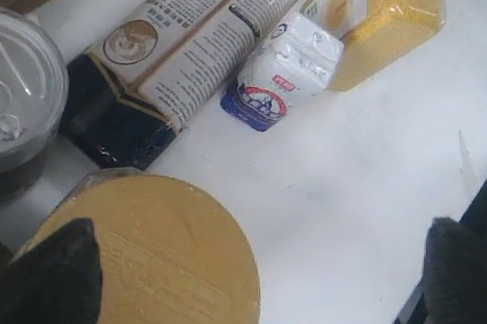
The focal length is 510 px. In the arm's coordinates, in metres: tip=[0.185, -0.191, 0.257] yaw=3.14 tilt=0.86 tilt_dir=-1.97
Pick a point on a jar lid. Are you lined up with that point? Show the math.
Jar lid: pixel (164, 276)
Where the gripper would land, going straight down: (164, 289)
Gap right in the picture ≈ 0.000 m
Gap up in the picture ≈ 0.004 m
Picture right, in the arm's axes = (cos(yaw), sin(yaw)) = (cos(3.14), sin(3.14)) = (-1.000, 0.002)
Picture up, in the arm's axes = (-sin(yaw), cos(yaw)) = (-0.002, -1.000)
Move = gap right × picture right + gap up × picture up = 0.000 × (-1.000, 0.002) + 0.004 × (-0.002, -1.000) = (0.000, -0.004) m
Goal = tip + move = (0.185, -0.191) + (0.000, -0.004) = (0.185, -0.195) m
Distance to move = √(0.000² + (-0.004)²) = 0.004 m
Lined up (within 0.02 m)? 0.004 < 0.02, so yes
